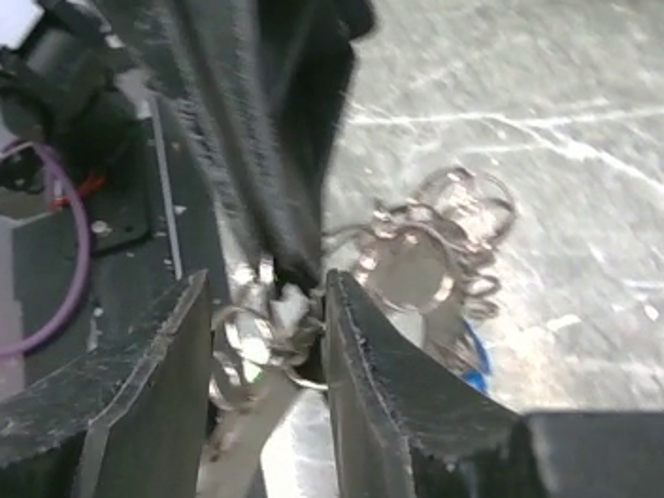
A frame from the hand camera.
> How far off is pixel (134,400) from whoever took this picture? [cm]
8.4 centimeters
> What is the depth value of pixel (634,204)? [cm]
49.4 centimeters
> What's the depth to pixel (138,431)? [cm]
8.6 centimeters
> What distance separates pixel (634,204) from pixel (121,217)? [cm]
36.5 centimeters
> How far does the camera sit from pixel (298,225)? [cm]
15.4 centimeters
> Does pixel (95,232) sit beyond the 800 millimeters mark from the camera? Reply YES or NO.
NO
